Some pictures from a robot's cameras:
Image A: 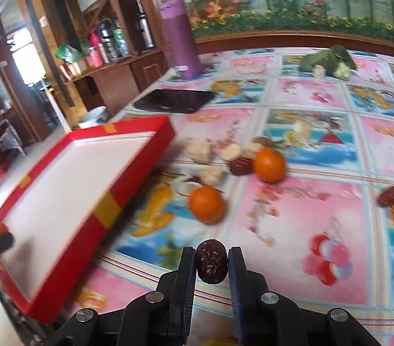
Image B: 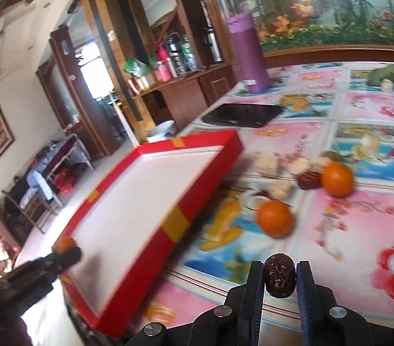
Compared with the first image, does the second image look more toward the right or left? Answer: Left
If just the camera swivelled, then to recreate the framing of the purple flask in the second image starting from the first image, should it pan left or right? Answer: Left
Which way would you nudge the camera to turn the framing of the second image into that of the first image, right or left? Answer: Right
